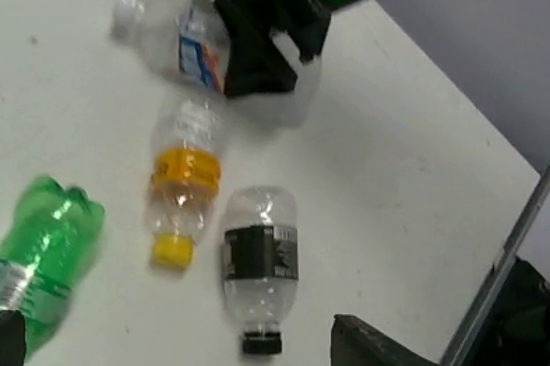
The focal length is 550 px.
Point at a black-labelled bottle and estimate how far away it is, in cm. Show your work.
Pixel: (258, 215)
Endpoints: (260, 186), (260, 354)
Size in pixels = 354 − 186 = 168 px
Actual size ≈ 13.5 cm
Depth = focal length × actual size ÷ size in pixels = 550 × 13.5 ÷ 168 = 44.2 cm
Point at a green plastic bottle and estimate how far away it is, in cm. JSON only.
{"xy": [32, 271], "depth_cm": 35.7}
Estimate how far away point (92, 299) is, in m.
0.431
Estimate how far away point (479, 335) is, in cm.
55.6
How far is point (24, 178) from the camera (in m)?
0.439
